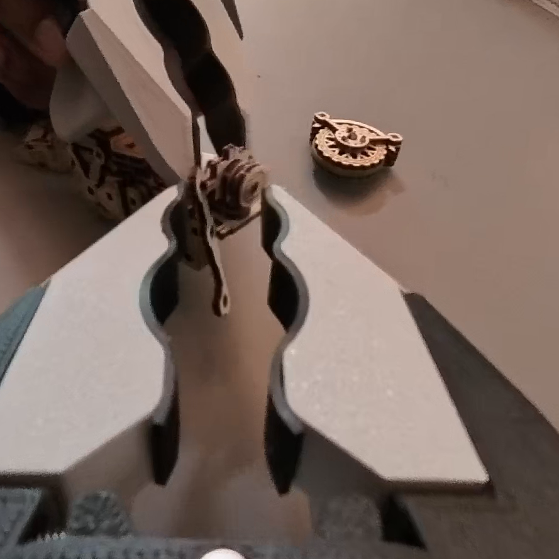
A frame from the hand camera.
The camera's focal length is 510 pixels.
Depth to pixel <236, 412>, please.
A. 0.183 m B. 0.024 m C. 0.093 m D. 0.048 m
A
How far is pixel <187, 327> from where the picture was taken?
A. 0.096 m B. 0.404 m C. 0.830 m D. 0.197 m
D
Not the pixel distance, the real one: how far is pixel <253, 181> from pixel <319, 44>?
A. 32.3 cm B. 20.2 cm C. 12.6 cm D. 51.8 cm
B
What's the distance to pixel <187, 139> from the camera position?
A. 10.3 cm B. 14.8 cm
B
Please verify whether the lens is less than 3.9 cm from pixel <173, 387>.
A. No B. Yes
A
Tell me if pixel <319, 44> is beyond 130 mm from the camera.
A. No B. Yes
B
